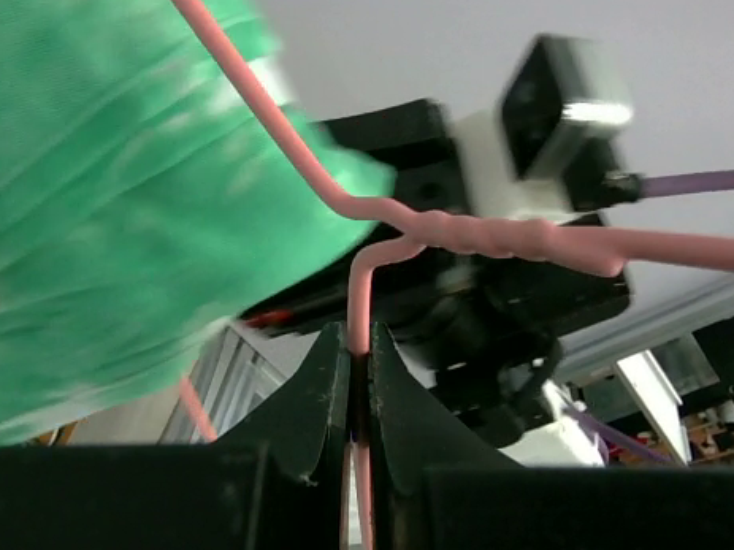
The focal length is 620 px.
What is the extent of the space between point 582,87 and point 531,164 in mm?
30

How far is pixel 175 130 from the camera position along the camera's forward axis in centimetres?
15.6

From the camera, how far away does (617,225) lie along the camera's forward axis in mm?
678

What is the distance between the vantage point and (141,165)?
157mm

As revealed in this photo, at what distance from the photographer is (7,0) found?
138 millimetres

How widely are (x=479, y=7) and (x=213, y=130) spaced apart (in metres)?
0.448

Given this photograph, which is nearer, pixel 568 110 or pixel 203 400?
pixel 568 110

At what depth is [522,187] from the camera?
0.226m

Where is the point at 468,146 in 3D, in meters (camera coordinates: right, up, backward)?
(0.039, 0.049, -0.238)

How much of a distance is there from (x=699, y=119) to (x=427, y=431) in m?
0.624

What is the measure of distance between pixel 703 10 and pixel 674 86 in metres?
0.069

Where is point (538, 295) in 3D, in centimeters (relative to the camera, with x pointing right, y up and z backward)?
(7.7, -0.9, -28.2)

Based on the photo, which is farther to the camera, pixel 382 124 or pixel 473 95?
pixel 473 95

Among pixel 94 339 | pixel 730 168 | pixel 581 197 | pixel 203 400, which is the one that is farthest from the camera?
pixel 203 400

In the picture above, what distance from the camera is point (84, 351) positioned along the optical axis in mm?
180

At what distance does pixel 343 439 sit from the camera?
8.2 cm

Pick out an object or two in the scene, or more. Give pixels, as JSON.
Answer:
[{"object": "pink hanger", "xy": [471, 232]}]

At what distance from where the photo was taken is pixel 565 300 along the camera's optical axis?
285mm
